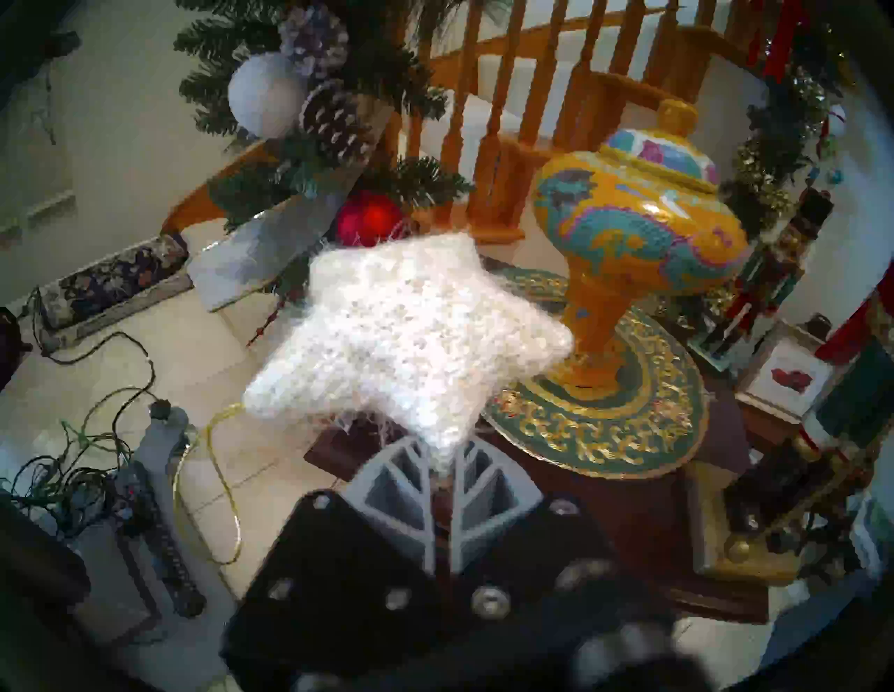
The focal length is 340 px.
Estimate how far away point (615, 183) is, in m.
0.174
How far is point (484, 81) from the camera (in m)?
1.360
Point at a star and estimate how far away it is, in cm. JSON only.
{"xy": [411, 333], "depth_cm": 11.2}
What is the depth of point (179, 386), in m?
0.995
